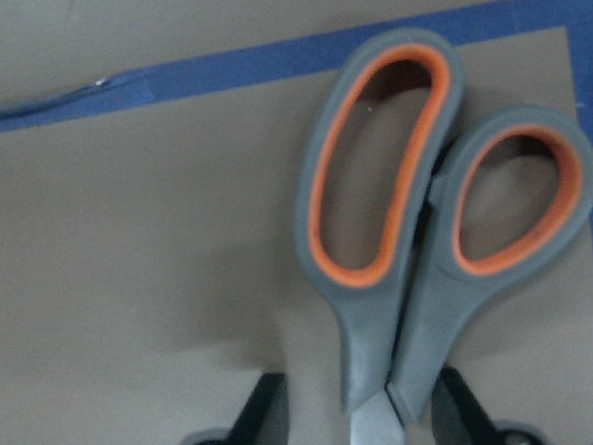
Q: Estimate depth: pixel (234,384). Use inches.
A: Approximately 6.1 inches.
Q: Let me know the depth of pixel (582,98). Use inches.
A: Approximately 5.7 inches.
Q: How far does pixel (189,88) lie from the point of view of this shot (inches)?
A: Approximately 5.7 inches.
Q: What is the Euclidean distance between pixel (67,55) and pixel (234,384) (inches)?
A: Approximately 4.2 inches.
Q: Any idea how far pixel (25,432) is from pixel (130,250) (inches)?
A: Approximately 2.6 inches.
Q: What's the range from the camera to pixel (60,376) (inches)?
A: Approximately 6.1 inches.
Q: distance from camera to pixel (130,250) (inches)?
A: Approximately 5.9 inches.
